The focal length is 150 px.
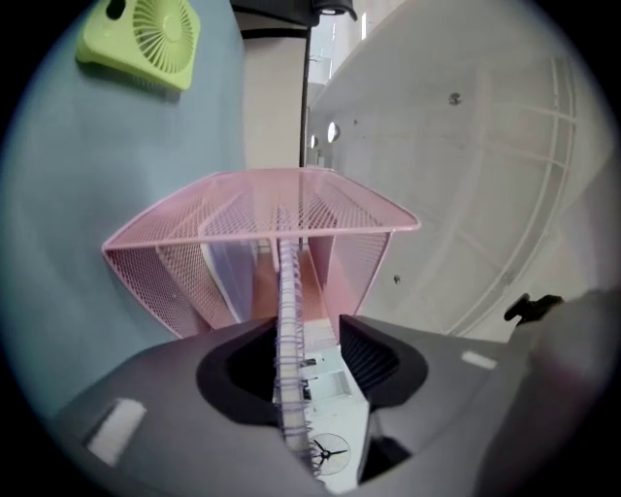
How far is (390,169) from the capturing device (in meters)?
3.26

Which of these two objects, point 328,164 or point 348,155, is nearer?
point 348,155

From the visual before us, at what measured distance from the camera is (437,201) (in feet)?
7.39

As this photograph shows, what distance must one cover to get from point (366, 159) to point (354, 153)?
2.236 ft

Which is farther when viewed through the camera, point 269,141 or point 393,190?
point 393,190

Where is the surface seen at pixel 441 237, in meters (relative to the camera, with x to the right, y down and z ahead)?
(2.423, -0.170, 2.218)

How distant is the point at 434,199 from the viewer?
231.1cm

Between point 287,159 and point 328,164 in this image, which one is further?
point 328,164

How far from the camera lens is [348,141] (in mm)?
4561

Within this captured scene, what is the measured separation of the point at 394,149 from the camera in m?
2.98

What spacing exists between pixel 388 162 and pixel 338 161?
275.2cm

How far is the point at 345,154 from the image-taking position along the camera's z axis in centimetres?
491.7

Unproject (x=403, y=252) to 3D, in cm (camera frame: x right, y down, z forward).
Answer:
(218.9, 15.7, 321.5)

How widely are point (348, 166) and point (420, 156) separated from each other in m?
2.92

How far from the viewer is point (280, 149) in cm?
53.9

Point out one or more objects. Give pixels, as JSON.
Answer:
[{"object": "organizer", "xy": [175, 261]}]

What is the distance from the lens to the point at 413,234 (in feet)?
9.46

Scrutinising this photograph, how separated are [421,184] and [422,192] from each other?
170mm
